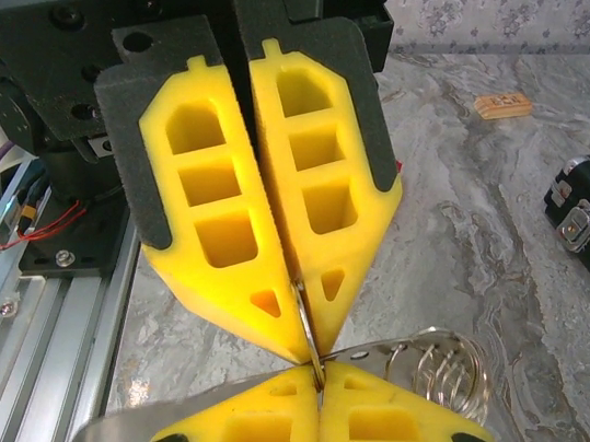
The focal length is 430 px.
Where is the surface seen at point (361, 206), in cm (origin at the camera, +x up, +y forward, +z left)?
(0.3, 8.7, -1.4)

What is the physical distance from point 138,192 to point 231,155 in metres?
0.019

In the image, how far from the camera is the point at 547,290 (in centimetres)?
33.2

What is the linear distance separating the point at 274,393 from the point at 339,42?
73 mm

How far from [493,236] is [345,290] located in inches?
12.97

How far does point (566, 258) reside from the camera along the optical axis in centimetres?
35.4

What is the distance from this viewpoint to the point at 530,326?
310 mm

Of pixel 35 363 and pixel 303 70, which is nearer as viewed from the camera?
pixel 303 70

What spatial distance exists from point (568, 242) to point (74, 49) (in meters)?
0.374

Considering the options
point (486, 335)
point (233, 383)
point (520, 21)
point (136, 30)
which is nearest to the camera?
point (136, 30)

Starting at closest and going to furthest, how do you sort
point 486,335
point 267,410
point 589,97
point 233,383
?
point 267,410, point 233,383, point 486,335, point 589,97

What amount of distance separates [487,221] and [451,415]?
1.154 ft

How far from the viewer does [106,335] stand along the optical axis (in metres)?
0.307

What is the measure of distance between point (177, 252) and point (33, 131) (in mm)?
273

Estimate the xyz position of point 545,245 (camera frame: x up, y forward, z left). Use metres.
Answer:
(-0.022, 0.364, -0.221)

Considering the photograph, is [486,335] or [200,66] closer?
[200,66]

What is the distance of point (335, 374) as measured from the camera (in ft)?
0.277

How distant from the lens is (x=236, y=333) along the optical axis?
89 mm

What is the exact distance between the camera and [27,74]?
0.328 ft

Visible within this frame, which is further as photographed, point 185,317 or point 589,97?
point 589,97

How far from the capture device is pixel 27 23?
9.1 centimetres

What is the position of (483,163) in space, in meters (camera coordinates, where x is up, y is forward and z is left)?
(0.060, 0.439, -0.198)

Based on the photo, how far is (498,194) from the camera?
1.339 ft
